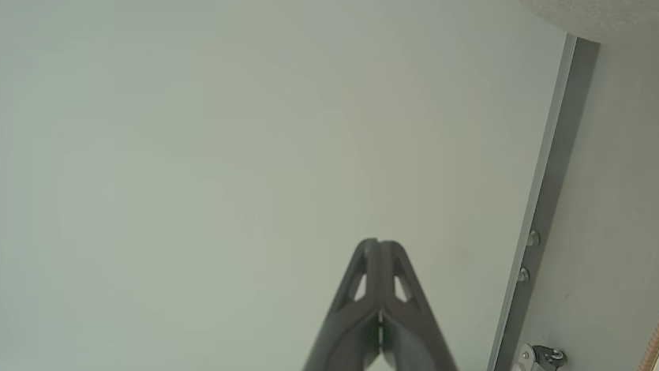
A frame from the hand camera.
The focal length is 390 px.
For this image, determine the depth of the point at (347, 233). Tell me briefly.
Depth: 766 mm.
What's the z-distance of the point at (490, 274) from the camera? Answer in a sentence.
It's roughly 802 mm from the lens.
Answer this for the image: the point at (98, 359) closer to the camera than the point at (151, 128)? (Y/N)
N
